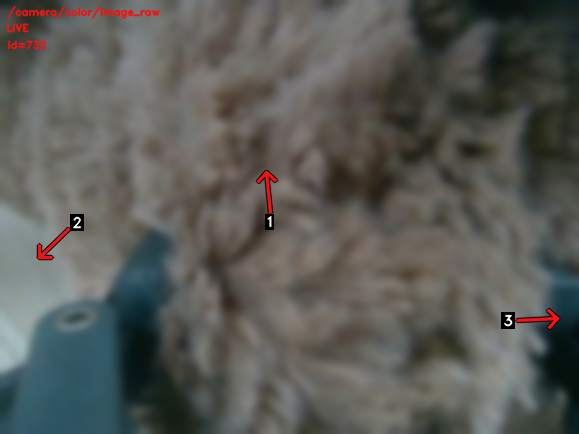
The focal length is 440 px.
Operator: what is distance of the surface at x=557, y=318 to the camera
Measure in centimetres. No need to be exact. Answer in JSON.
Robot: {"estimate_cm": 7}
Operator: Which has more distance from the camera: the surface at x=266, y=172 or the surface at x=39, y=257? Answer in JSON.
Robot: {"estimate": "surface at x=39, y=257"}
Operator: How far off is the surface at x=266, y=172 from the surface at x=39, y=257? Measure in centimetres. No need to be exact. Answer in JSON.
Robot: {"estimate_cm": 16}
